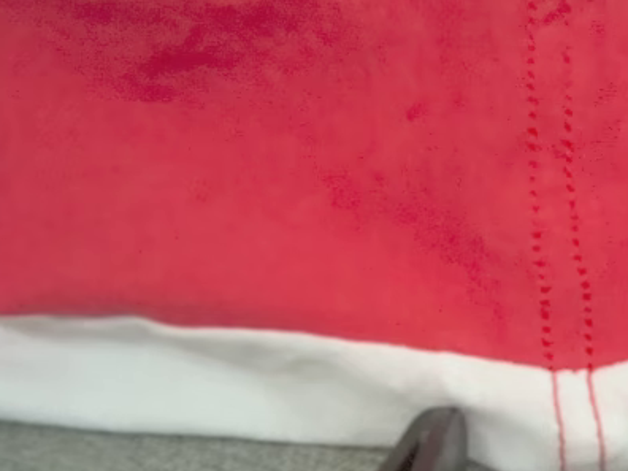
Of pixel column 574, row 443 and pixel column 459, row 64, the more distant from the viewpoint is pixel column 459, row 64.
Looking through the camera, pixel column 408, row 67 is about 129 millimetres away.
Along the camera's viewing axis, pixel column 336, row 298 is 120 millimetres out.
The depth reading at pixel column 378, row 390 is 114 millimetres.
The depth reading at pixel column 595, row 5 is 118 millimetres.
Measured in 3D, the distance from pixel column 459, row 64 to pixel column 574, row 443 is 60 millimetres.
